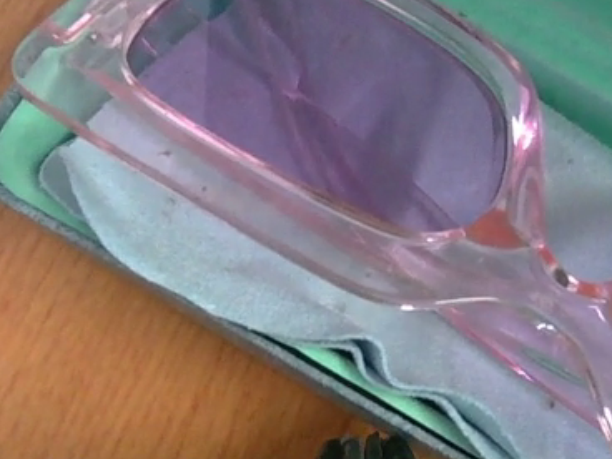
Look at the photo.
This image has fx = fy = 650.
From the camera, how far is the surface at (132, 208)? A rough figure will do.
3 inches
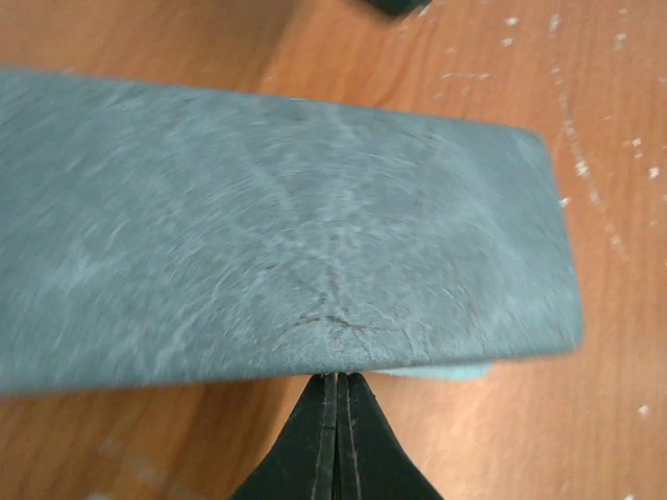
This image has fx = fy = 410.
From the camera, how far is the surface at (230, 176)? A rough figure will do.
4 inches
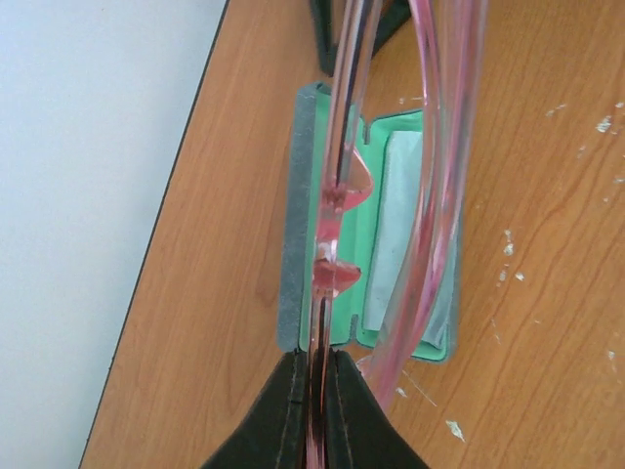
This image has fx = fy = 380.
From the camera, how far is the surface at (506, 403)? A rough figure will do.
9 inches
